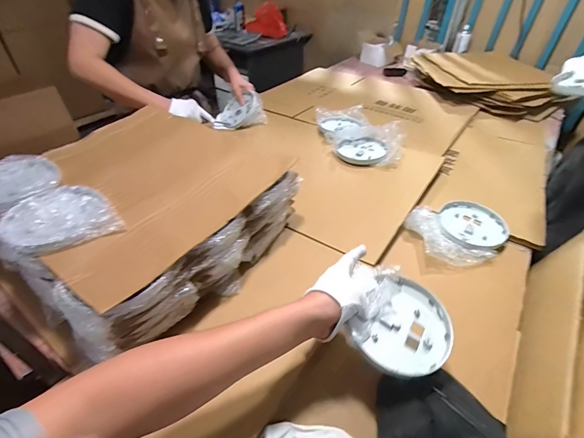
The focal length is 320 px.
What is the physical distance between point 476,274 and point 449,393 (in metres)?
0.284

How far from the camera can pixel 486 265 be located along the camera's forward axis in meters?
0.615

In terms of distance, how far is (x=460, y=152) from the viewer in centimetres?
92.4

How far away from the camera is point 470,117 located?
1087 millimetres

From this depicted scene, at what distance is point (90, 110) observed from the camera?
2.276 m

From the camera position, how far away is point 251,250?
1.884 ft

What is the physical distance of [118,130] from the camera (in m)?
0.676

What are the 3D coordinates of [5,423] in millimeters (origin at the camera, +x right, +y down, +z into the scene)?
(-208, 149, 228)

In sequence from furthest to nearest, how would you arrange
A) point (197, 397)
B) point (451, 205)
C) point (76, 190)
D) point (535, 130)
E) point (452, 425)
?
point (535, 130)
point (451, 205)
point (76, 190)
point (452, 425)
point (197, 397)

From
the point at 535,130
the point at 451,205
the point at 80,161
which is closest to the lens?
the point at 80,161

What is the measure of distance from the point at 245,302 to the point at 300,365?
14.2 cm

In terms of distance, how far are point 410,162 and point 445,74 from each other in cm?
64.2

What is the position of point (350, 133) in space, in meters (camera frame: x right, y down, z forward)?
(0.167, -0.245, 0.906)

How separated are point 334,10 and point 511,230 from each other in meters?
1.547

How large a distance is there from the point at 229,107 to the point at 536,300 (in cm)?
96.4

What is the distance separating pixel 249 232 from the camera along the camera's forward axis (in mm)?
548

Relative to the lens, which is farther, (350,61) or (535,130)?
(350,61)

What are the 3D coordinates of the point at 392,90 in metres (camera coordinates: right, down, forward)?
(0.397, -0.508, 1.241)

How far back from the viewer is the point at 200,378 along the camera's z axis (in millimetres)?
312

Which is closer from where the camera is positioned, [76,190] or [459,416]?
[459,416]

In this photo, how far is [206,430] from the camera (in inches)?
15.47

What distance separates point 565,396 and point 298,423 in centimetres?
33.8

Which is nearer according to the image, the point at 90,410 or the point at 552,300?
the point at 90,410
